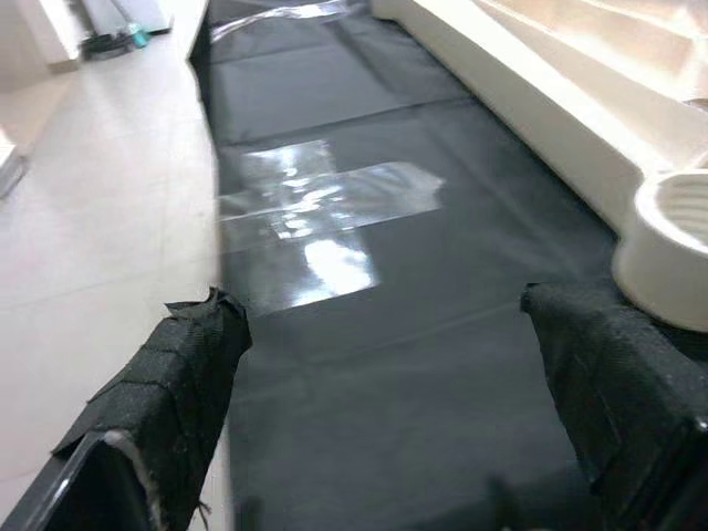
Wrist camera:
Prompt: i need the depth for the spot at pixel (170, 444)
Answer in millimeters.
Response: approx. 68 mm

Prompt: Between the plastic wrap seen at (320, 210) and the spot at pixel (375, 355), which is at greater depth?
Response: the plastic wrap seen at (320, 210)

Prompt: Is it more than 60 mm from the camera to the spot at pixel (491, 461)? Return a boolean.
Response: true

